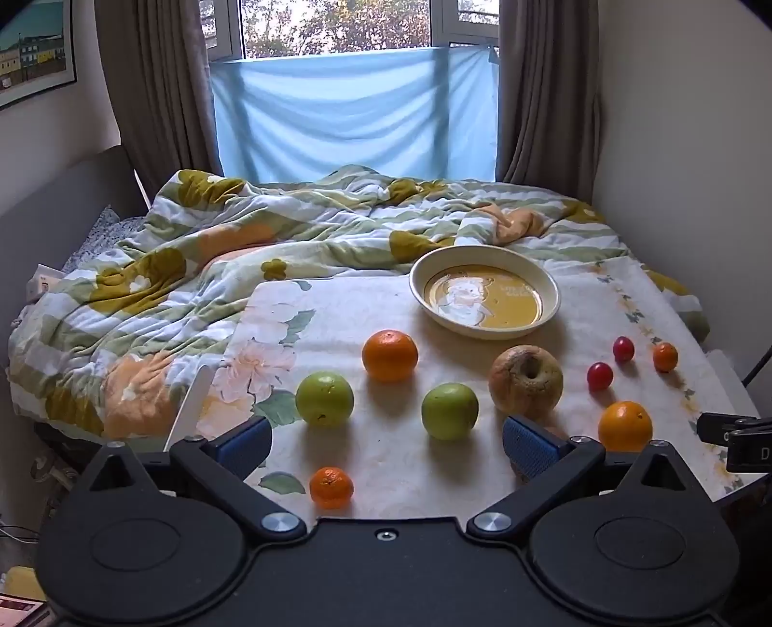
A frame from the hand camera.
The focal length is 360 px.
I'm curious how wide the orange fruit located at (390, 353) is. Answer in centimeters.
The true width of the orange fruit located at (390, 353) is 5.5 cm.

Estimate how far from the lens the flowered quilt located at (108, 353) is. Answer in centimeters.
Along the camera's viewing axis, the flowered quilt located at (108, 353) is 66.7 cm out.

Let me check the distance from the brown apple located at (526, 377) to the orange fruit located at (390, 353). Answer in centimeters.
Going straight from the brown apple located at (526, 377) to the orange fruit located at (390, 353) covers 13.0 cm.

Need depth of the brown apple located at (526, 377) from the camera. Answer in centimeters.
In camera coordinates, the brown apple located at (526, 377) has a depth of 29.8 cm.

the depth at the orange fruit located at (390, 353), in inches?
Relative to the camera, the orange fruit located at (390, 353) sits at a depth of 13.7 in.

